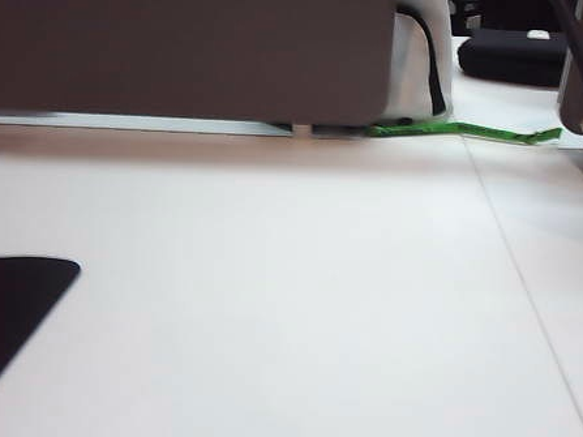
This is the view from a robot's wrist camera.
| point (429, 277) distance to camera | 45.4 cm |
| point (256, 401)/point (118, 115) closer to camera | point (256, 401) |
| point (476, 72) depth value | 103.6 cm |
